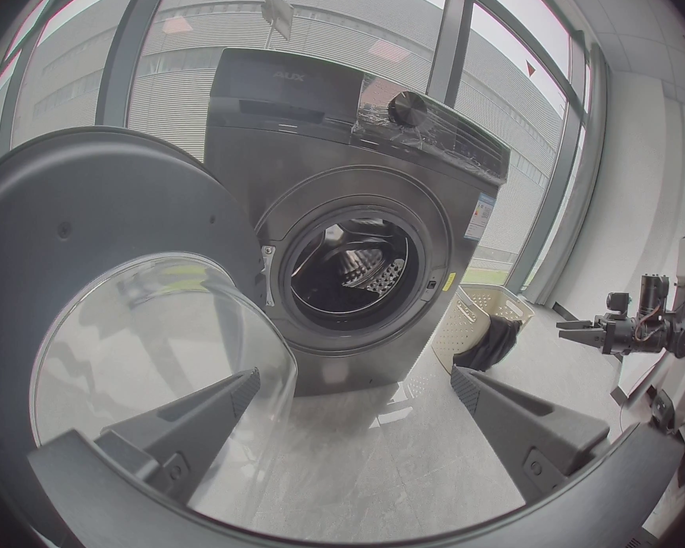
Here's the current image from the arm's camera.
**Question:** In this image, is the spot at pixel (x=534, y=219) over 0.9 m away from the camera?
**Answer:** Yes

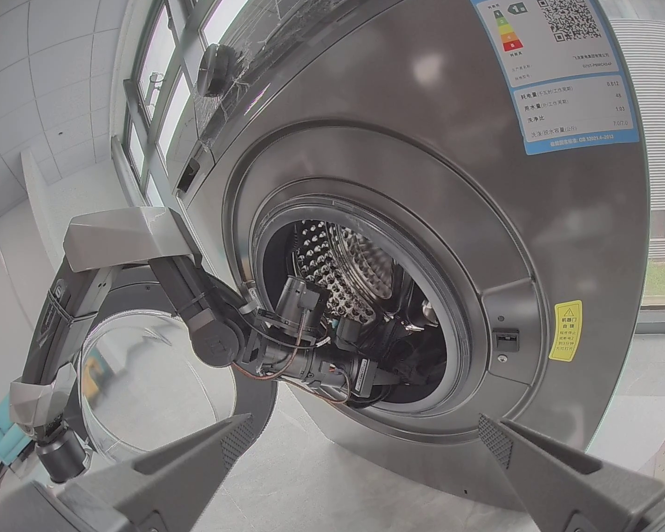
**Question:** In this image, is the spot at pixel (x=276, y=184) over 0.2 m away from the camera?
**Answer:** Yes

